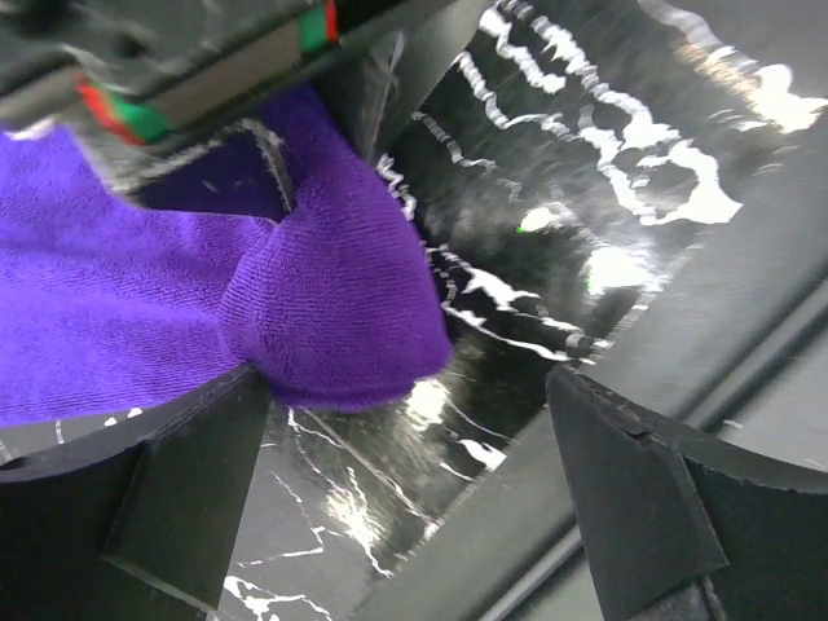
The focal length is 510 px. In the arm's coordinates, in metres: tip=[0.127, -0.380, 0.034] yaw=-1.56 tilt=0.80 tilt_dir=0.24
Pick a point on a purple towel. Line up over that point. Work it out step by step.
Purple towel: at (131, 304)
Spot straight below the gripper: (409, 380)
Error right in the picture: about -0.111 m
Error up in the picture: about 0.019 m
Picture right, in the arm's axes = (cos(yaw), sin(yaw)) = (cos(-1.56), sin(-1.56)) = (0.011, -1.000)
Picture up, in the arm's axes = (-sin(yaw), cos(yaw)) = (1.000, 0.011)
Move = error right * picture right + error up * picture up = -0.111 * (0.011, -1.000) + 0.019 * (1.000, 0.011) = (0.018, 0.111) m
Goal = tip + move = (0.127, -0.380) + (0.018, 0.111) = (0.145, -0.269) m
Distance to move = sqrt(0.018^2 + 0.111^2) = 0.112 m
Lined up already (within 0.02 m)? 0.112 >= 0.02, so no
